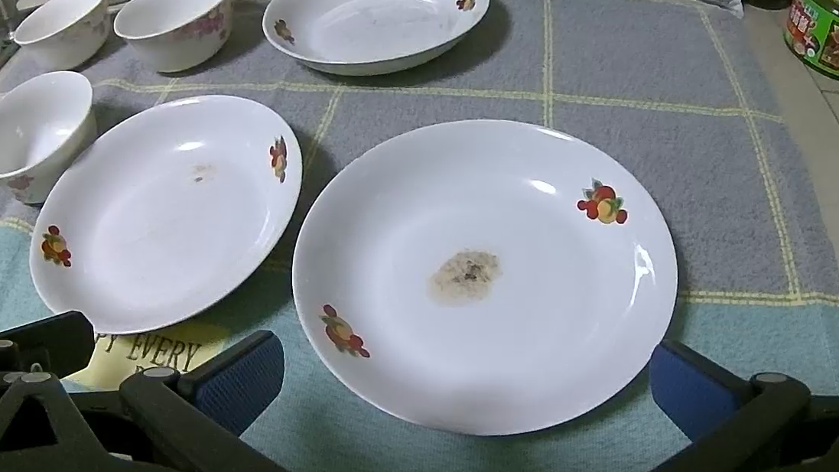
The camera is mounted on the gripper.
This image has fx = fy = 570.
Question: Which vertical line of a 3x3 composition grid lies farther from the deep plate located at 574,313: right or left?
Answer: Left

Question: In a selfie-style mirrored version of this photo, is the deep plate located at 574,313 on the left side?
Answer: Yes

